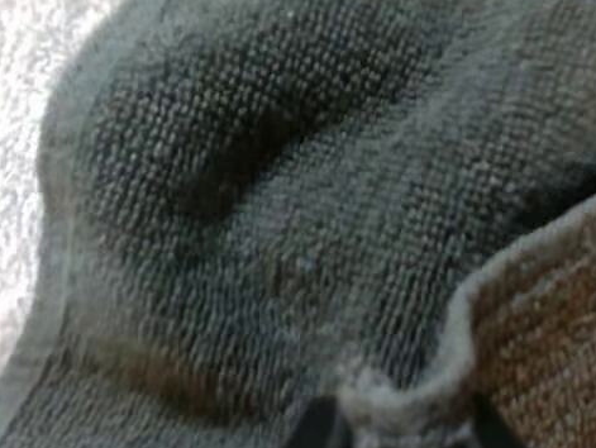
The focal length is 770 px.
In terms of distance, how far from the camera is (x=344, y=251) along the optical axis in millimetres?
145

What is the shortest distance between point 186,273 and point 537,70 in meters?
0.077

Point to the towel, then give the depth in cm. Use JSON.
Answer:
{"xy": [253, 182], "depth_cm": 15.1}

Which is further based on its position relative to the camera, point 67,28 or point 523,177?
point 67,28

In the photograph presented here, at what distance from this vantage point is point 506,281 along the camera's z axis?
0.134m

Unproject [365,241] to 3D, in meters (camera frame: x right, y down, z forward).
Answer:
(0.013, 0.003, 0.144)

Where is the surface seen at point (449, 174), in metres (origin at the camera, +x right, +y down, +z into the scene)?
(0.028, -0.009, 0.140)

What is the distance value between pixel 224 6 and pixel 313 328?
6.4cm

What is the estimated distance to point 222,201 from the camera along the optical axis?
152 mm

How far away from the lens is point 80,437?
16.1 centimetres

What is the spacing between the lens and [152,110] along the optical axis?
150 millimetres

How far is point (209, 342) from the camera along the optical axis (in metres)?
0.152

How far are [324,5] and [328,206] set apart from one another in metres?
0.038

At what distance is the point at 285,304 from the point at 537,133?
57 millimetres

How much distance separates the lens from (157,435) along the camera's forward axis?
0.156 m

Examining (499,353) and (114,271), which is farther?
(114,271)

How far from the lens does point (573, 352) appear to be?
137 millimetres
